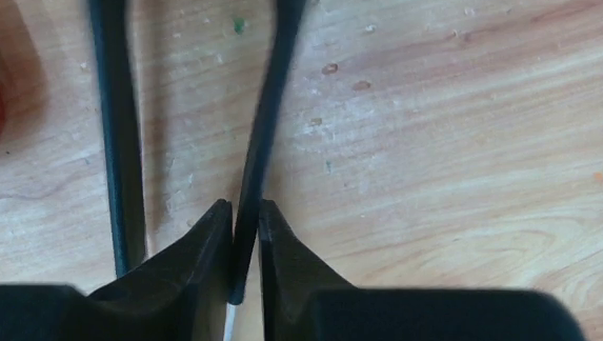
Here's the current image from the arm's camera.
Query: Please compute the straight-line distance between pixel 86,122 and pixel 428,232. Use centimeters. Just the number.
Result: 12.3
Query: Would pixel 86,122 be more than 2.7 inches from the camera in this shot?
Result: Yes
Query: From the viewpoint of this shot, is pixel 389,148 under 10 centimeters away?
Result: No
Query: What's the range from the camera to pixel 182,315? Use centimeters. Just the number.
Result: 6.6
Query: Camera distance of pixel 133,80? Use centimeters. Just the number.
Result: 13.6
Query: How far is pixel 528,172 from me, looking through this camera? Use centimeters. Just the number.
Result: 16.3
